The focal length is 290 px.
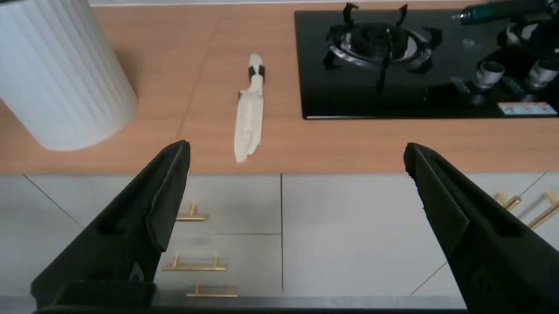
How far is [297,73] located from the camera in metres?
0.54

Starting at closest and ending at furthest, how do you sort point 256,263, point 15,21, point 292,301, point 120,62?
point 15,21
point 120,62
point 256,263
point 292,301

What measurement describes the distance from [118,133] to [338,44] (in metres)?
0.45

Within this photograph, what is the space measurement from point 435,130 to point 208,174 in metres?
0.35

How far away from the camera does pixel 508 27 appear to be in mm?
657

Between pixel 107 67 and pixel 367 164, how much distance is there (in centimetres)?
39.1

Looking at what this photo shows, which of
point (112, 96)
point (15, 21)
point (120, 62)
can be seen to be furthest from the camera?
point (120, 62)

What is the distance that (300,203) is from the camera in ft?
1.66

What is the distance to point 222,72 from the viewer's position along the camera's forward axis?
0.54 metres

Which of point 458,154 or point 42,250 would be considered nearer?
point 458,154

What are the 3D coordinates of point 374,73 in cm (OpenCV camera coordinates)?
(18.1, -15.6, 53.4)

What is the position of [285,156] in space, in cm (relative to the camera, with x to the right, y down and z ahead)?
(1.0, 0.0, 40.9)

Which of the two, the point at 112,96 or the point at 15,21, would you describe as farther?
the point at 112,96

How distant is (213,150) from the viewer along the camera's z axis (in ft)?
1.35

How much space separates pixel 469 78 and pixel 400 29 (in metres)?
0.18

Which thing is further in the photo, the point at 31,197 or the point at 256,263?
the point at 256,263

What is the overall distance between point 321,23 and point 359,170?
1.373 feet

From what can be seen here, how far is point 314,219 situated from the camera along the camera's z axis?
0.56 metres

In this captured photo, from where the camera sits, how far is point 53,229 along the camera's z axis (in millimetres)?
586

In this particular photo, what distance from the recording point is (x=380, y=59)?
0.56 metres

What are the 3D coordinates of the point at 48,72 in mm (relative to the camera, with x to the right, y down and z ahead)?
(-267, -98, 327)

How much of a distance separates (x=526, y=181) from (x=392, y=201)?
0.20m

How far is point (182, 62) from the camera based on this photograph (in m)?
0.56
